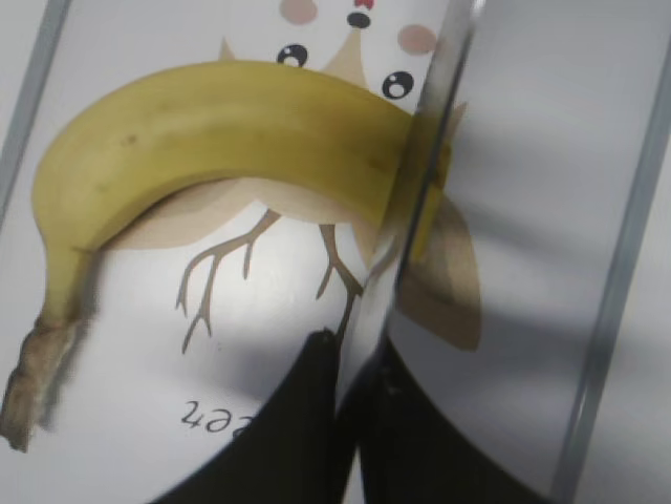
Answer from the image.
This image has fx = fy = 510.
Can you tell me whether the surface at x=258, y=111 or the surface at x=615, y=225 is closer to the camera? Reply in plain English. the surface at x=258, y=111
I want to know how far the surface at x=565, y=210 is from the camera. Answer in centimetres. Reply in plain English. Depth: 17.5 centimetres.
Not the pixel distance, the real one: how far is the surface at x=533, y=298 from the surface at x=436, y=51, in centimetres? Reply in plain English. Around 8.9 centimetres, point to point.
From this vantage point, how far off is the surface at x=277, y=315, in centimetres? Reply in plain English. 17.8 centimetres from the camera.
